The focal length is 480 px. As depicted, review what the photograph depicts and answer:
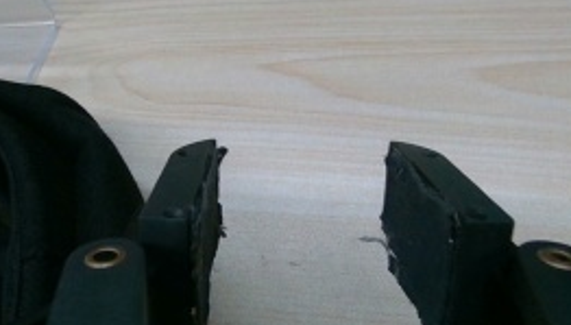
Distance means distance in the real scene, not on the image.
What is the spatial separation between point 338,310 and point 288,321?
0.02 m

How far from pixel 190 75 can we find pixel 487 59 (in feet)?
0.41

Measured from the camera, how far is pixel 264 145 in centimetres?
18.4

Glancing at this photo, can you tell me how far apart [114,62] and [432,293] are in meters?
0.19

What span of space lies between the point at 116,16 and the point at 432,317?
8.61 inches

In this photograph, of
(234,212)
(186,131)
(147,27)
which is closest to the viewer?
(234,212)

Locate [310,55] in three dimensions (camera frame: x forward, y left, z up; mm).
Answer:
(206, -11, 47)

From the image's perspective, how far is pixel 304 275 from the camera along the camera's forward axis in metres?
0.15

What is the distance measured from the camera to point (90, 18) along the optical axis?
239 mm

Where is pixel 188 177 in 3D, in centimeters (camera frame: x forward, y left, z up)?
(8.3, 1.7, -0.3)

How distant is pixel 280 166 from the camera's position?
0.18 metres

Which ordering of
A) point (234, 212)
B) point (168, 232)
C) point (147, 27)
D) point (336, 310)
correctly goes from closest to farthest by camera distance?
1. point (168, 232)
2. point (336, 310)
3. point (234, 212)
4. point (147, 27)

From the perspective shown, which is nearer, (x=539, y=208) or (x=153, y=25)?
(x=539, y=208)

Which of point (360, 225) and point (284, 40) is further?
point (284, 40)

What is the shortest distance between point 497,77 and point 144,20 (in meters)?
0.16

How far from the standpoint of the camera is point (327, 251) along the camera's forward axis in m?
0.16

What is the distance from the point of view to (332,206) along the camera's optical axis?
167 millimetres

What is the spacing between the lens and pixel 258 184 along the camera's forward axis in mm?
175

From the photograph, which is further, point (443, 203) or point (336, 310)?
point (336, 310)

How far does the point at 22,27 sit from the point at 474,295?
0.842 ft

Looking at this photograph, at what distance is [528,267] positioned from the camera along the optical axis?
6.7 cm

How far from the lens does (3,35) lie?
0.789 feet

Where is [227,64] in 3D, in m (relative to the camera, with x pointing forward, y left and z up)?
(0.209, 0.026, 0.044)
